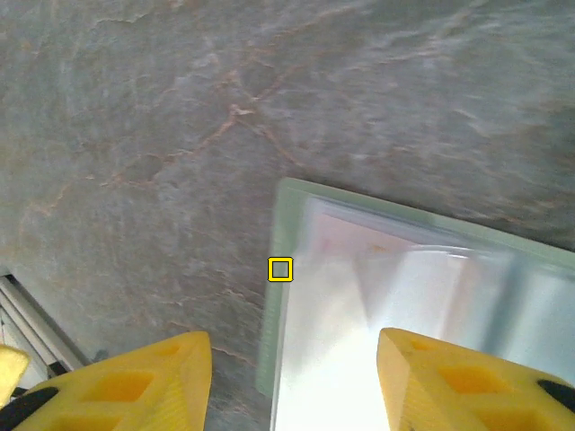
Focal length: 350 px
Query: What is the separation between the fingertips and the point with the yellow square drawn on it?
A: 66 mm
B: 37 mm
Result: A
